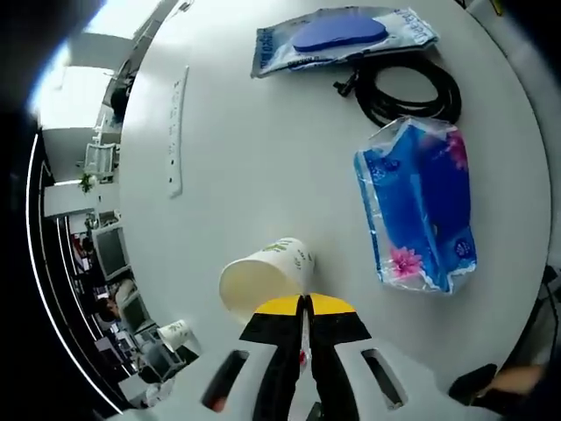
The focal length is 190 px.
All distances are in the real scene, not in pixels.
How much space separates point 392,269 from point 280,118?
198 millimetres

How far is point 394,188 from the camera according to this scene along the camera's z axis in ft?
0.447

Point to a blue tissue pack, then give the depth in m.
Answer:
(419, 203), 0.117 m

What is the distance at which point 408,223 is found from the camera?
0.443 feet

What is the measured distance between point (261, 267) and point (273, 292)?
20 mm

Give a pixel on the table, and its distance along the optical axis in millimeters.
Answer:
[263,167], 202 millimeters

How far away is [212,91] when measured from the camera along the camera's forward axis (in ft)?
0.730

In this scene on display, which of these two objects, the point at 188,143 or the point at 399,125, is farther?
the point at 188,143

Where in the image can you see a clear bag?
(344,38)

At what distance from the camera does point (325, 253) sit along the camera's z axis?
0.613 feet

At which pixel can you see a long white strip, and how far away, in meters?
(175,132), 0.268 meters

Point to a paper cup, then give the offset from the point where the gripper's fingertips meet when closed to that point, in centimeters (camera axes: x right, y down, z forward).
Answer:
(266, 278), offset (-2.0, -0.8, -0.5)

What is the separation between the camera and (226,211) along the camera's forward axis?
232mm

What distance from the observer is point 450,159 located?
11.1 cm

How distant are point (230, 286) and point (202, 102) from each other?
287 mm

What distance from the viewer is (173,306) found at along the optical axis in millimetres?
363

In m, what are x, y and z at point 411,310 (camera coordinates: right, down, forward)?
(0.123, 0.102, 0.156)

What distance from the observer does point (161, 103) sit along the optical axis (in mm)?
292

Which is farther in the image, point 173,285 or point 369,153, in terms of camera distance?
point 173,285

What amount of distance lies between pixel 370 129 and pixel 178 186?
306mm

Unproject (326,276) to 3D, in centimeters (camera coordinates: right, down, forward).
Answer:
(2.9, 6.5, 19.0)

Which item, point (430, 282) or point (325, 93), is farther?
point (325, 93)
